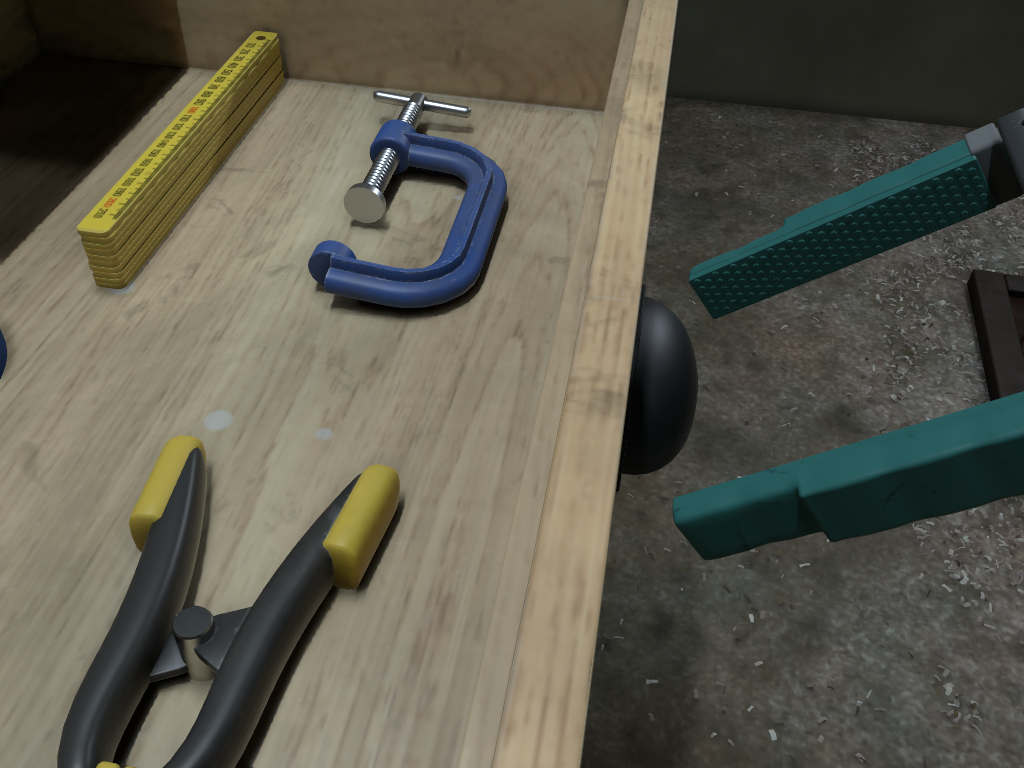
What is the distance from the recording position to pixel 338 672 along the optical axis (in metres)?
0.328

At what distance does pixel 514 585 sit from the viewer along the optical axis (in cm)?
26.1

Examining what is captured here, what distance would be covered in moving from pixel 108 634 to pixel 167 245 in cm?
25.4

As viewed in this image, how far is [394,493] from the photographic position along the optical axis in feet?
1.210

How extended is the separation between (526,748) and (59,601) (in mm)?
220

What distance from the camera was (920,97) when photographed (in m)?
2.124

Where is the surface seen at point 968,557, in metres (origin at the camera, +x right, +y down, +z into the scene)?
(0.600, 0.228, 1.275)

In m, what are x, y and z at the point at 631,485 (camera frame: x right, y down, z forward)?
(0.166, 0.141, 1.352)

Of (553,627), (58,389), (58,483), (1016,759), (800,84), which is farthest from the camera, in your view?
(800,84)

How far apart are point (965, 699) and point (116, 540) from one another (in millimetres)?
1059

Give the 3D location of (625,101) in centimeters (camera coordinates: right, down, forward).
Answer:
(4.8, -12.0, 41.3)

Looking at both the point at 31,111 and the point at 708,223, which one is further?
the point at 708,223

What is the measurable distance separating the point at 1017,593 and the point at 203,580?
117.6 centimetres

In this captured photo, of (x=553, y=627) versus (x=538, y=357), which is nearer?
(x=553, y=627)

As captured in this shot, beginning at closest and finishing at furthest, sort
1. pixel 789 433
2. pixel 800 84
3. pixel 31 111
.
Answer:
pixel 31 111, pixel 789 433, pixel 800 84

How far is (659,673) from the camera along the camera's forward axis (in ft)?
3.734

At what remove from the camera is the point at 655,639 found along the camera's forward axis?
117.2 cm

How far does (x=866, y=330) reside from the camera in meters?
1.617

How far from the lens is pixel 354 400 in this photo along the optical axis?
0.426m

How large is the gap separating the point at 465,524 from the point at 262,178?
0.921ft

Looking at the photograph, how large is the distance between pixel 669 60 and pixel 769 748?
86.3 cm

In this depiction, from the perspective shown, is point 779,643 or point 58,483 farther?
point 779,643

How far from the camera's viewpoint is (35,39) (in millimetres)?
663
